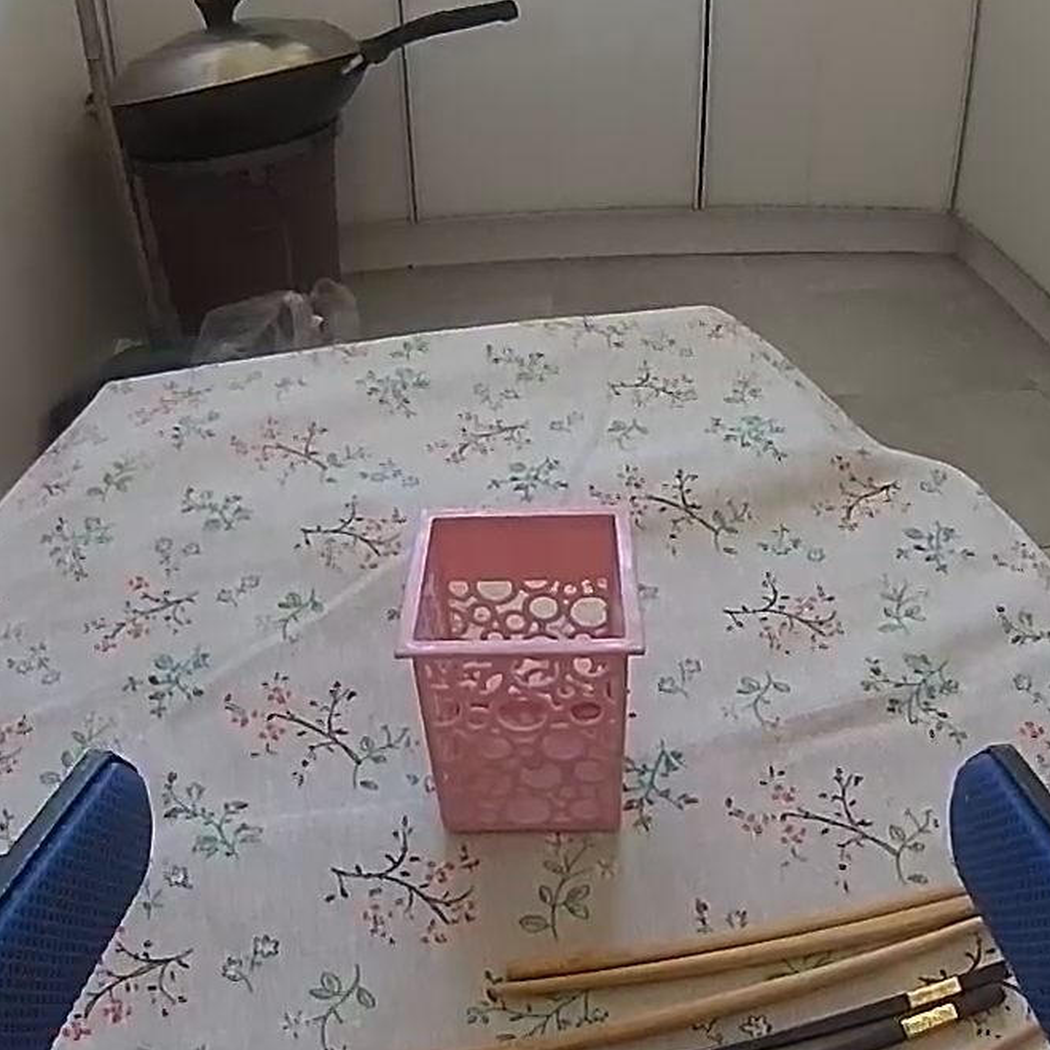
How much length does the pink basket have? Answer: 119 millimeters
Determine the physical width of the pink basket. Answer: 67 millimeters
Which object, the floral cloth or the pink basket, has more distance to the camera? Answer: The floral cloth
